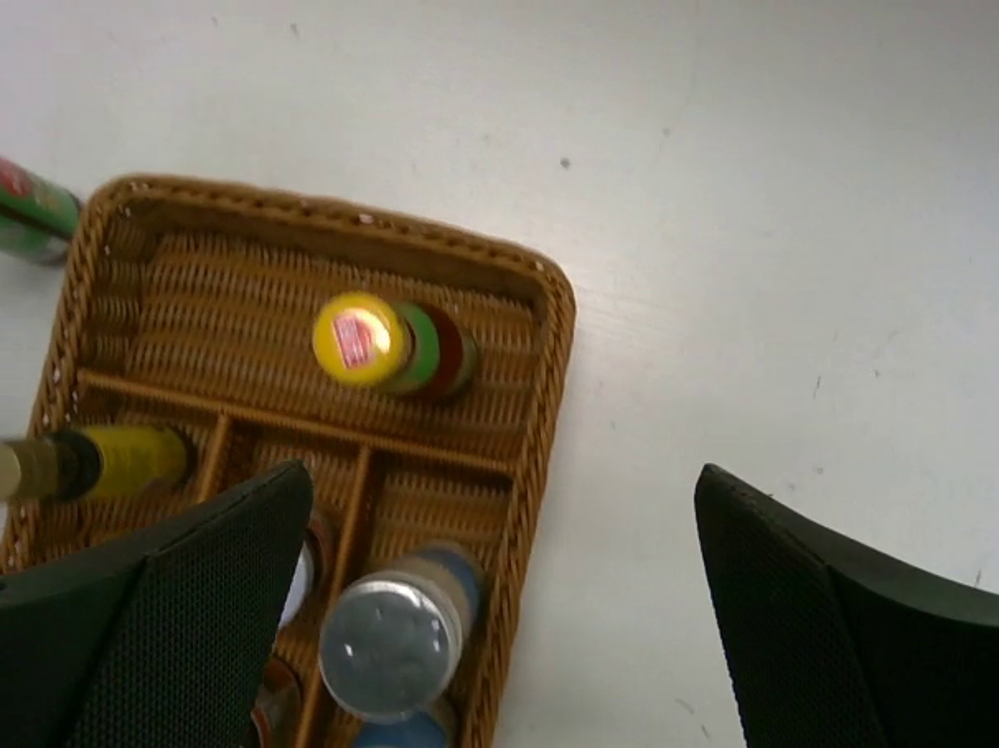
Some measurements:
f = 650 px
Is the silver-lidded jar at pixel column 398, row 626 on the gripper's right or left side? left
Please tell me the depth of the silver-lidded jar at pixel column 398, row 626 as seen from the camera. 27 cm
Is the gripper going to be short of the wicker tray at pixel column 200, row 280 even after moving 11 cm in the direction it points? yes
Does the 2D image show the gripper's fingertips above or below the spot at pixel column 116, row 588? above
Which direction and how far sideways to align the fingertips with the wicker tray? 21 cm to the left
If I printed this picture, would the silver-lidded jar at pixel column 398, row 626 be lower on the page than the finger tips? yes
